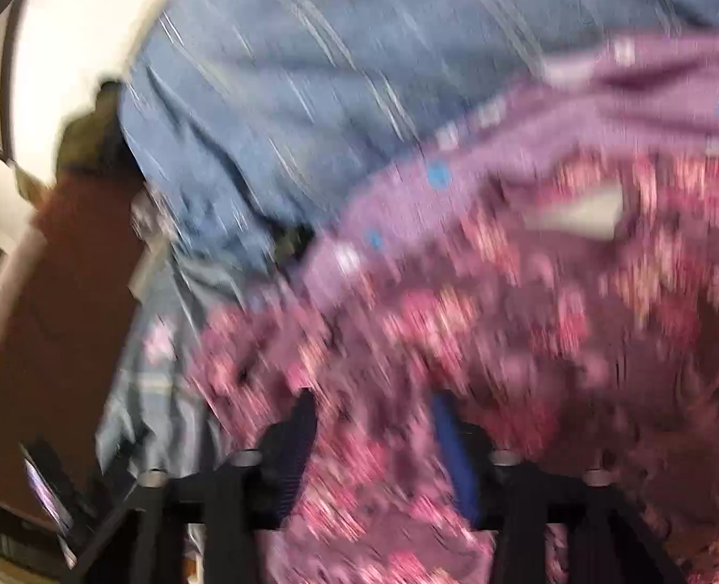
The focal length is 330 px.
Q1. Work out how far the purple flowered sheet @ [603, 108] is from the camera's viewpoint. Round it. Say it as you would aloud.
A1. fifteen centimetres

